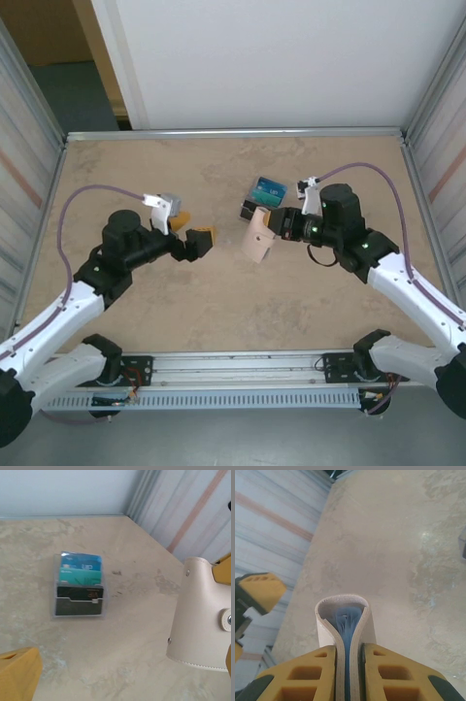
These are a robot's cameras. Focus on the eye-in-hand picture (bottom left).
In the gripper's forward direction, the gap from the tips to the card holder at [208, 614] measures 7.8 centimetres.
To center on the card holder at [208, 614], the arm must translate right.
